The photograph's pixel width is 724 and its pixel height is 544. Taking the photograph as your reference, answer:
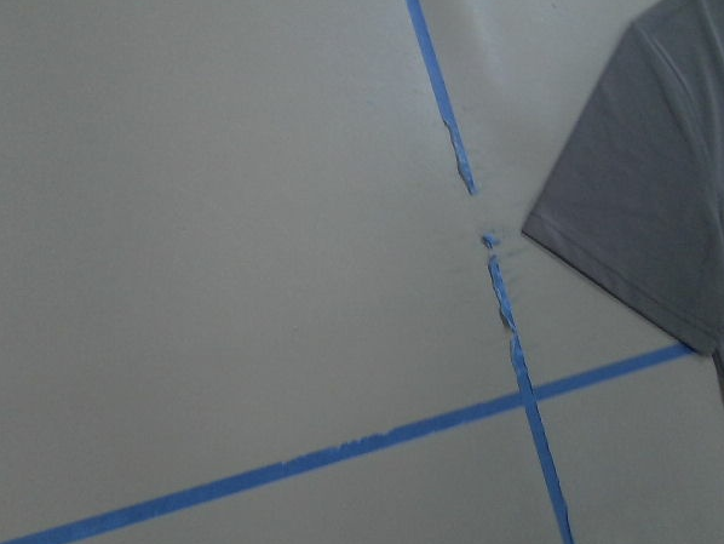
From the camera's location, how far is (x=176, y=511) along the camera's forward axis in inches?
12.76

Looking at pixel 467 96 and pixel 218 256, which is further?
pixel 467 96

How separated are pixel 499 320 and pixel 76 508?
282 millimetres

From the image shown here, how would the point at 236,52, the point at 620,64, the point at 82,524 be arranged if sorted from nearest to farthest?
the point at 82,524
the point at 236,52
the point at 620,64

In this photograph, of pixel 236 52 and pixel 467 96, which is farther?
pixel 467 96

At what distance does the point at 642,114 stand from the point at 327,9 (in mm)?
263

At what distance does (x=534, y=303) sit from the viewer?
39.8 cm

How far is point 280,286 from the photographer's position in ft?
1.189

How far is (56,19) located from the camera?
367 millimetres

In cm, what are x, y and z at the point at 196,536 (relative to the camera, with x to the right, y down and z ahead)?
(-9.5, 15.1, 32.4)

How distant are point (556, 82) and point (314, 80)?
19.2 cm

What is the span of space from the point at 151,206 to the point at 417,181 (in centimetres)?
17.8

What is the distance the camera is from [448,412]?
369mm

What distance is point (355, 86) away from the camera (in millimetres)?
403

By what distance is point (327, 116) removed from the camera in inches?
15.49

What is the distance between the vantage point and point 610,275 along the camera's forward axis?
1.361ft

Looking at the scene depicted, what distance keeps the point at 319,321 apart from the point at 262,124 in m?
0.139

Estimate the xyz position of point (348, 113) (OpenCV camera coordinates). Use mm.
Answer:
(-10, -112, 397)

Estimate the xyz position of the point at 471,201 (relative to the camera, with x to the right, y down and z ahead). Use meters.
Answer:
(0.079, -0.050, 0.404)

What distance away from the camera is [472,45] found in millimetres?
431

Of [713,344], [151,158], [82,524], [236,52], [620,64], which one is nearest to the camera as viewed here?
[82,524]

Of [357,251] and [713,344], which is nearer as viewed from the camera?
[357,251]

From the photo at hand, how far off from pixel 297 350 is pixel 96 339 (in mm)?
118
